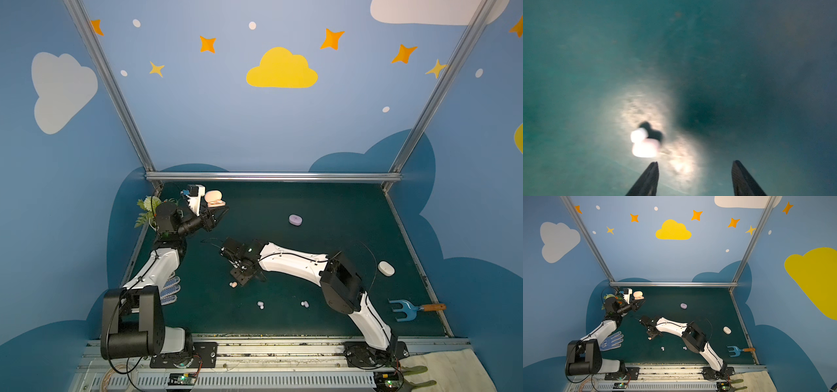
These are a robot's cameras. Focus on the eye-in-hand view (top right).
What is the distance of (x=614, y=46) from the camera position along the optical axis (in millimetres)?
112

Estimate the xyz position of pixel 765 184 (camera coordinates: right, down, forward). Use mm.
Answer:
(86, 81, 128)

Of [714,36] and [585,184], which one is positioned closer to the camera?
[714,36]

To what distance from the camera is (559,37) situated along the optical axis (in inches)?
4.48

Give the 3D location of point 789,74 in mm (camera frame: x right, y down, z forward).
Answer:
(98, -20, 107)

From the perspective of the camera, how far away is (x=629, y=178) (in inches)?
5.28

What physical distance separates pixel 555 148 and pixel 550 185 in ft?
0.120

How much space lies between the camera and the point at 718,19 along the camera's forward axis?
103mm

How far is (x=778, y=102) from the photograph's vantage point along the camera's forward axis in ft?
0.368

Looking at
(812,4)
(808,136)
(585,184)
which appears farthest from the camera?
(585,184)

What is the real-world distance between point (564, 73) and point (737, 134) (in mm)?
157

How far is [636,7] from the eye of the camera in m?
0.106

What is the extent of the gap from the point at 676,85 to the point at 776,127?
100 mm

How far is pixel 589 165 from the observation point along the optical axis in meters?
0.134

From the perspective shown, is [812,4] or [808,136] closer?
[812,4]

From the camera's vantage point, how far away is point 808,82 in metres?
0.107

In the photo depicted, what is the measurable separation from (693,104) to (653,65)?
47 mm

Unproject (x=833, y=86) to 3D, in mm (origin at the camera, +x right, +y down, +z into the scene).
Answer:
(141, -10, 107)

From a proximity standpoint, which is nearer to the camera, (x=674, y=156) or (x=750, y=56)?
(x=750, y=56)

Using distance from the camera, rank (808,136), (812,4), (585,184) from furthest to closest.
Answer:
(585,184)
(808,136)
(812,4)

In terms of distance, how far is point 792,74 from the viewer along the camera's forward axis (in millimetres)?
107

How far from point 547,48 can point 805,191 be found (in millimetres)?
268

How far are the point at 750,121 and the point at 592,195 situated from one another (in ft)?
0.541
